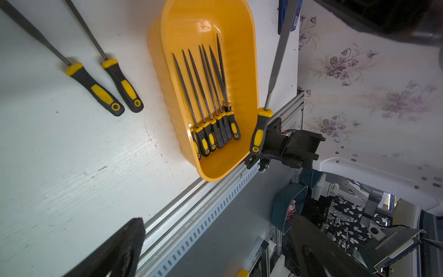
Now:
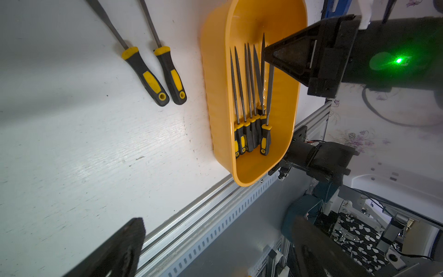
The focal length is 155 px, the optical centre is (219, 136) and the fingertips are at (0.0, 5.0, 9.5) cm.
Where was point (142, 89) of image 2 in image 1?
[94, 102]
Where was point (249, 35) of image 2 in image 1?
[202, 37]
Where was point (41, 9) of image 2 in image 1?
out of view
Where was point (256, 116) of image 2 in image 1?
[222, 113]
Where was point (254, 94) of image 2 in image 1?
[217, 92]
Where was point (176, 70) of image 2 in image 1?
[127, 80]
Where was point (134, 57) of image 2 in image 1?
[79, 72]
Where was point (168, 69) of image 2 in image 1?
[118, 80]
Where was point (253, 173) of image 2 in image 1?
[224, 168]
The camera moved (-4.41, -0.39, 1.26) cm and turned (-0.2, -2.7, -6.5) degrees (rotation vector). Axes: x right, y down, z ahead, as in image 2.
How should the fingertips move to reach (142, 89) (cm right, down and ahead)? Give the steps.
Match in image 1: (94, 102)
Lens distortion: small
With the camera's turn undone = (94, 102) rotated by (0.2, 2.7, 6.5) degrees = (110, 90)
Shift in x = 110 − 142 = -32 px
Pixels from centre = 110 − 219 = -109 px
Depth = (focal length × move right − pixels from centre × move ahead) / shift = (155 × (-4.41) − (-109) × 1.26) / (-32) = (-683.55 − (-137.34)) / (-32) = -546.21 / (-32) = 17.1 cm
Right of the camera ≈ -8.4 cm
Down from the camera ≈ -4.8 cm
From the fingertips = (right, down, depth) − fingertips = (-8.4, -4.8, 17.1) − (0.0, 5.0, 9.5) = (-8.4, -9.8, 7.6) cm
If I closed now, would that point be between the fingertips? no
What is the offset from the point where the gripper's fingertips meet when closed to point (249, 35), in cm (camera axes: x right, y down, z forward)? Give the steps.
Match in image 1: (202, 37)
Lens distortion: small
With the camera's turn undone = (202, 37) rotated by (0.2, 2.7, 6.5) degrees = (221, 36)
Shift in x = 221 − 249 = -28 px
Pixels from centre = 221 − 219 = 2 px
Depth = (focal length × move right − pixels from centre × move ahead) / shift = (155 × (-4.41) − 2 × 1.26) / (-28) = (-683.55 − 2.52) / (-28) = -686.07 / (-28) = 24.5 cm
Right of the camera ≈ 4.8 cm
Down from the camera ≈ -14.9 cm
From the fingertips = (right, down, depth) − fingertips = (4.8, -14.9, 24.5) − (0.0, 5.0, 9.5) = (4.8, -19.9, 15.0) cm
If I closed now, would that point be between the fingertips? no
